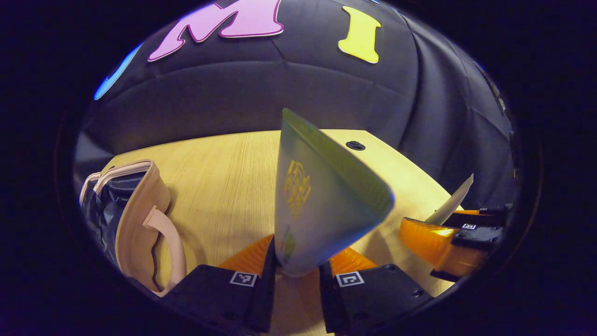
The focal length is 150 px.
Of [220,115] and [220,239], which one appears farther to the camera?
[220,115]

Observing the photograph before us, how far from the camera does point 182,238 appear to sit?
140 millimetres

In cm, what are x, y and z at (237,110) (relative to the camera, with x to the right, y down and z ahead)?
(-16.5, -18.5, 35.1)

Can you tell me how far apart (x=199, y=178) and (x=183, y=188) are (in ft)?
0.14

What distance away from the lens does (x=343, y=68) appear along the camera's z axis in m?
0.31

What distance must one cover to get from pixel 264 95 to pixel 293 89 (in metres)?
0.08

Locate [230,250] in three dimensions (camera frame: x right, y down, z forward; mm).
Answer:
(-81, 109, 142)

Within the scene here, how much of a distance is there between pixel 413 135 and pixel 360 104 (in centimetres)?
32.2

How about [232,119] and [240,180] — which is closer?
[240,180]

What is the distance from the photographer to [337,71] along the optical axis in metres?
0.32

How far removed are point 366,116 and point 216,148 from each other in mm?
493

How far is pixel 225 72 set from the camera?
25.5 centimetres

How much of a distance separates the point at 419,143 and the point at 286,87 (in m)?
0.59

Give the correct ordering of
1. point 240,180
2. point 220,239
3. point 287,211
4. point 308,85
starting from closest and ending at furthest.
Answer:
1. point 287,211
2. point 220,239
3. point 240,180
4. point 308,85

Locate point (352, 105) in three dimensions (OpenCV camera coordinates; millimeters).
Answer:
(174, -237, 414)

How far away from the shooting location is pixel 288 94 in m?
0.35

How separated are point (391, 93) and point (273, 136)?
0.46m

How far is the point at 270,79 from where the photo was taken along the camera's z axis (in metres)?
0.31

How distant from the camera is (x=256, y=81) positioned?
30.1 cm

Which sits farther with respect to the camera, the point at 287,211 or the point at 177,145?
the point at 177,145

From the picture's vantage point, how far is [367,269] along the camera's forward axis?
0.207 feet

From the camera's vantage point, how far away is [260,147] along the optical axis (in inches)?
13.98

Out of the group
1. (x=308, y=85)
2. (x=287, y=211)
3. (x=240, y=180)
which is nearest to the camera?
(x=287, y=211)
